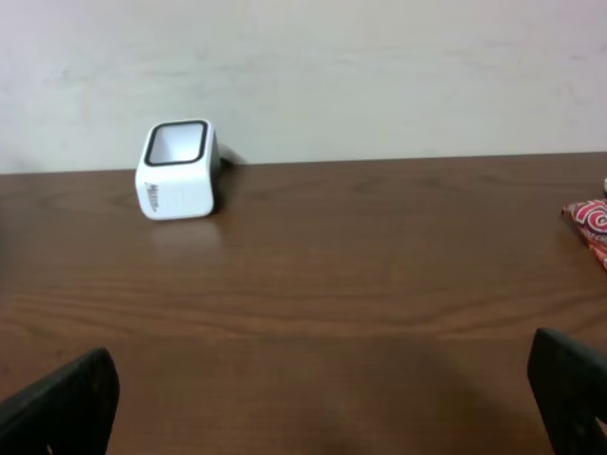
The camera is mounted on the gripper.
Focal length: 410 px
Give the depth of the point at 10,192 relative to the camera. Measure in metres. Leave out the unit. 0.614
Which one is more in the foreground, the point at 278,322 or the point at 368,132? point at 278,322
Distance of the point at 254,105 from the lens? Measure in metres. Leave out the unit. 0.582
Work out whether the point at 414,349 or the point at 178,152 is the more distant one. point at 178,152
